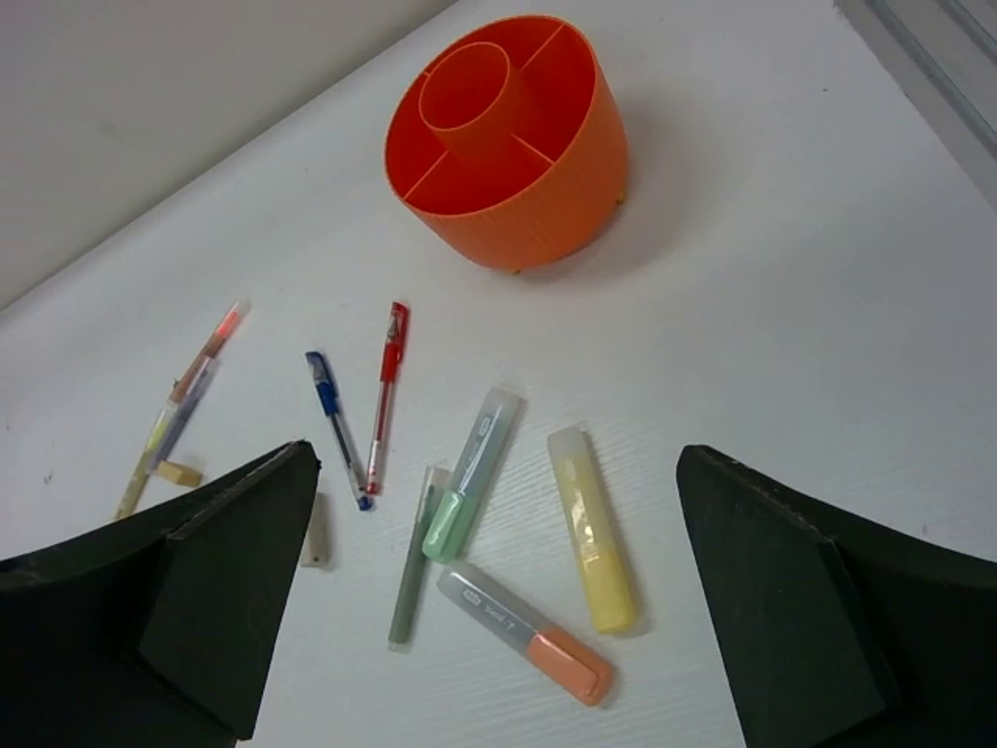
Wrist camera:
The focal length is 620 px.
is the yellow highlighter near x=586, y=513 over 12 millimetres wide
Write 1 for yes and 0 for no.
1
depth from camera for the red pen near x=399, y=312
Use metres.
Looks like 0.476 metres.
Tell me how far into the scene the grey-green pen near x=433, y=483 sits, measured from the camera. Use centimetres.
It's roughly 41.7 centimetres from the lens.
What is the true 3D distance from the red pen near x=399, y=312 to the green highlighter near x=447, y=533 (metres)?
Around 0.179 metres.
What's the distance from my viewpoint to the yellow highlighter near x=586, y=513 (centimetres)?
Approximately 35.1 centimetres.
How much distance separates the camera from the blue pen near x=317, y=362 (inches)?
Estimated at 19.6 inches.
